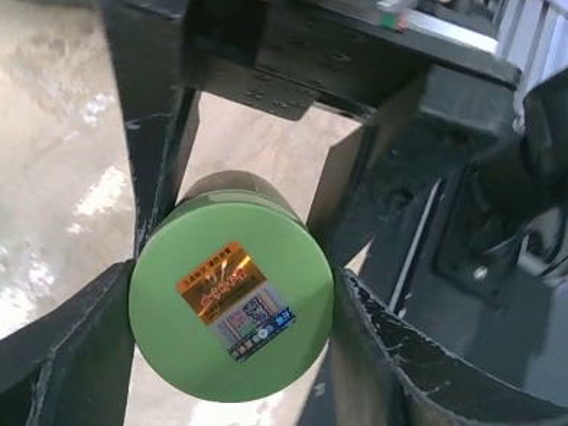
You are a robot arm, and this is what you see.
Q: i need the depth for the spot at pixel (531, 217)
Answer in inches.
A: About 18.2 inches.
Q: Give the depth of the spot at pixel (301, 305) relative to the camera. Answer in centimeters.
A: 13.6 centimeters or so.
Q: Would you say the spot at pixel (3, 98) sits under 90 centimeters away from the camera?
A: Yes
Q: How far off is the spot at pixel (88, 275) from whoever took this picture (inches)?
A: The spot at pixel (88, 275) sits about 13.7 inches away.
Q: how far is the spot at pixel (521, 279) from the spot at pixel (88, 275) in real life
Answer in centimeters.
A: About 34.1 centimeters, straight-line.
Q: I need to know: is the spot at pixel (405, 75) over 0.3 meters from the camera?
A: No
